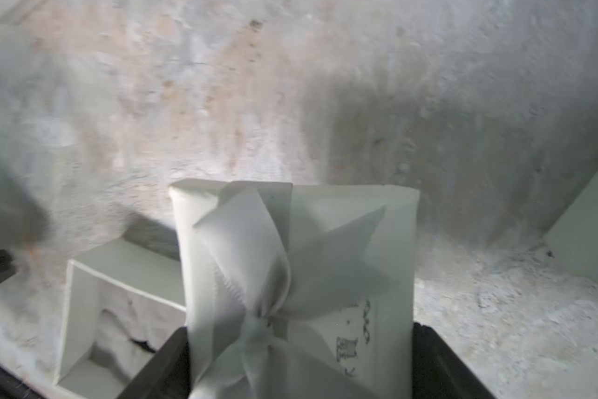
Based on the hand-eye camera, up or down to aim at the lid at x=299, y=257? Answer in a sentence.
It's up.
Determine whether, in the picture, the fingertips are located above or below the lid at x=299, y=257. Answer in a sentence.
In the picture, the fingertips are below the lid at x=299, y=257.
